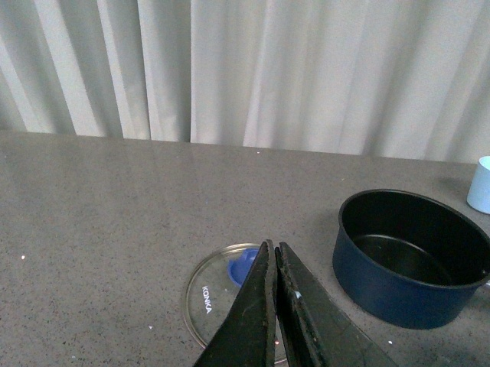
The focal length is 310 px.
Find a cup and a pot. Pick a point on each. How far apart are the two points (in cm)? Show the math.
Cup: at (478, 195), depth ≈ 52.6 cm
Pot: at (412, 259), depth ≈ 42.8 cm
Difference in the image plane ≈ 19.2 cm
Depth difference = 52.6 - 42.8 = 9.8 cm
Total distance = √(difference in the image plane² + depth difference²) = √(19.2² + 9.8²) = 21.6 cm
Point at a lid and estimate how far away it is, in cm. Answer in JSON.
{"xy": [210, 294], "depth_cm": 37.1}
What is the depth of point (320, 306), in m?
0.069
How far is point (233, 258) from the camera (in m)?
0.422
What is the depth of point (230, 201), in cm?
54.6
